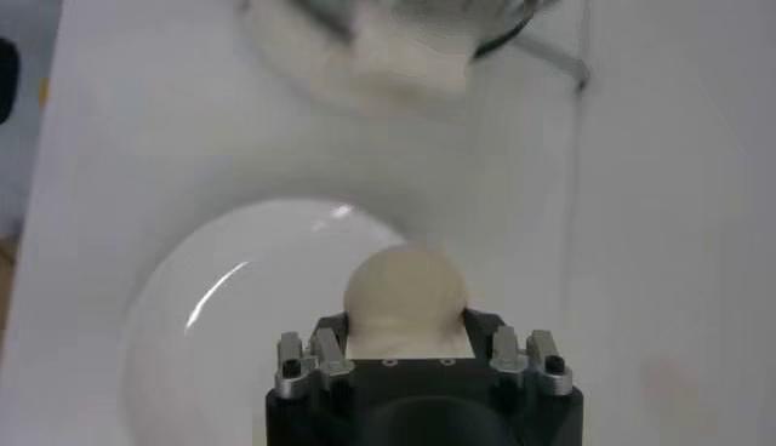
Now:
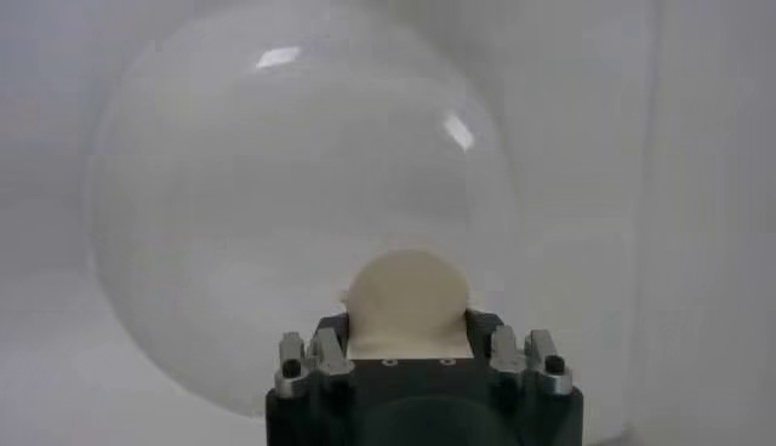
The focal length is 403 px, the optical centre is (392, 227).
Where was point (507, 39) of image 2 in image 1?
[481, 188]
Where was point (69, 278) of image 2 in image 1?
[101, 367]
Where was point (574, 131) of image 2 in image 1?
[534, 264]
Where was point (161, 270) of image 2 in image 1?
[177, 365]
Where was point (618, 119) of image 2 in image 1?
[572, 256]
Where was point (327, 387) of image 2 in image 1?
on the gripper
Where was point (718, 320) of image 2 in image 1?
out of view
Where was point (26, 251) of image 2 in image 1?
[71, 342]
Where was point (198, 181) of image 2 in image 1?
[218, 292]
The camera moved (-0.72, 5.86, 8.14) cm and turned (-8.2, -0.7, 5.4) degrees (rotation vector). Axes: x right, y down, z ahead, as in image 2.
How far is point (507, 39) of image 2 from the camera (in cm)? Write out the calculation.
Match in image 1: (481, 188)
Lens distortion: small
Without the rotation = (481, 188) rotated by (8.2, 0.7, -5.4) degrees = (482, 120)
Parallax in y = 120 - 39 = 81 px
Pixels from centre = 120 - 227 = -107 px
Depth = (focal length * move down - pixels from centre * move ahead) / parallax = (403 * 5.86 - (-107) * 8.14) / 81 = (2361.58 - (-870.98)) / 81 = 3232.56 / 81 = 39.9 cm
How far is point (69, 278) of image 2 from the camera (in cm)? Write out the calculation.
Match in image 1: (101, 367)
Lens distortion: small
Without the rotation = (101, 367) rotated by (8.2, 0.7, -5.4) degrees = (131, 329)
Parallax in x = 131 - 69 = 62 px
Pixels from centre = 131 - 392 = -261 px
Depth = (focal length * move right - pixels from centre * move ahead) / parallax = (403 * (-0.72) - (-261) * 8.14) / 62 = (-290.16 - (-2124.54)) / 62 = 1834.38 / 62 = 29.6 cm
